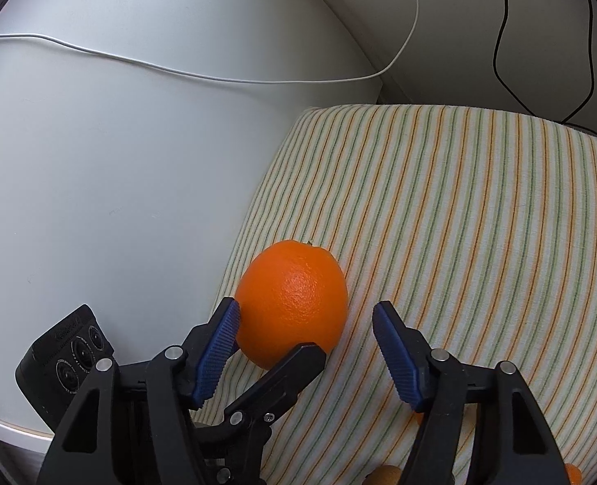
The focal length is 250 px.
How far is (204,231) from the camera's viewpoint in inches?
8.60

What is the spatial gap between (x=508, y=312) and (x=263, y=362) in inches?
5.17

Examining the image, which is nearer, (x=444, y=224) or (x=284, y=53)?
(x=444, y=224)

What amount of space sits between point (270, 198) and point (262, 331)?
136mm

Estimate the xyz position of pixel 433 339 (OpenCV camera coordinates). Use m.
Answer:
(0.071, 0.052, 0.113)

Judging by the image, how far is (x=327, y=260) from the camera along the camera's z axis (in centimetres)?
13.0

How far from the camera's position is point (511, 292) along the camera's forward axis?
92 mm

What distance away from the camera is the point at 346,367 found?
14.0cm

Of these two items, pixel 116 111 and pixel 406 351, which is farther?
pixel 116 111

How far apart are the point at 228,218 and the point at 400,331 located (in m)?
0.187

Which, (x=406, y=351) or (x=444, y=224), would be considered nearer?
(x=406, y=351)

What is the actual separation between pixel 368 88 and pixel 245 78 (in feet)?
0.682

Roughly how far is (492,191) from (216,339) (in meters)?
0.155

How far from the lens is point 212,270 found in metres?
0.234

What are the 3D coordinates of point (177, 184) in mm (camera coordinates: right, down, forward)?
(-100, -48, 188)

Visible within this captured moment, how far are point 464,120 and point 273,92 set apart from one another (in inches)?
7.06

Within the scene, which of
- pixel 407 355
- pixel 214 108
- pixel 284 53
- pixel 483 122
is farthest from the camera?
pixel 284 53

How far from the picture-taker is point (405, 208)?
144 millimetres

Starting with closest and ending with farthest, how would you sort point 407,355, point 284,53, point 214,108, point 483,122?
point 407,355 → point 483,122 → point 214,108 → point 284,53

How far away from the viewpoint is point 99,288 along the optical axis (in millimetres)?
158

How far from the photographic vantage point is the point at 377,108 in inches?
7.02

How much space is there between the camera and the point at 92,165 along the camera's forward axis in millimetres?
134

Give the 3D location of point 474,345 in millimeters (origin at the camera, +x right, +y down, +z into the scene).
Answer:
(89, 53, 98)
